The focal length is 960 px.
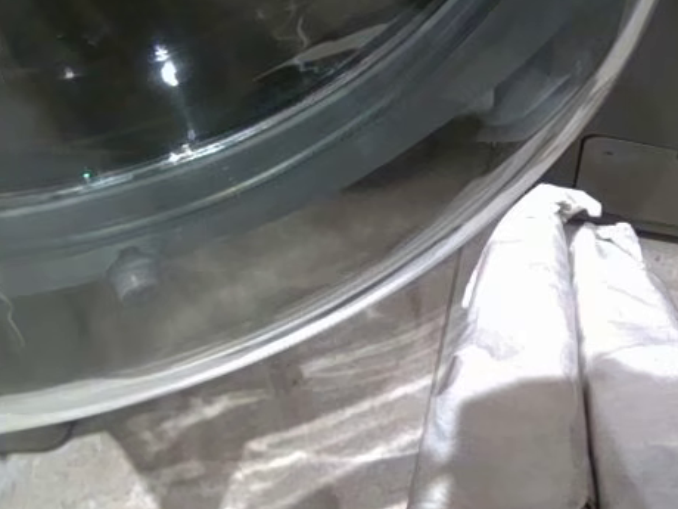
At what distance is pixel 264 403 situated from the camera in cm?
80.3

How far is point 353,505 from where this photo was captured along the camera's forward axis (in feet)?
2.48

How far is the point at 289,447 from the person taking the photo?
2.572 feet

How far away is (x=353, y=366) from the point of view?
2.646 feet

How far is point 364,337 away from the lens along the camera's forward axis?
32.15 inches

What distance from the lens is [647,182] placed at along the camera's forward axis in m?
0.73
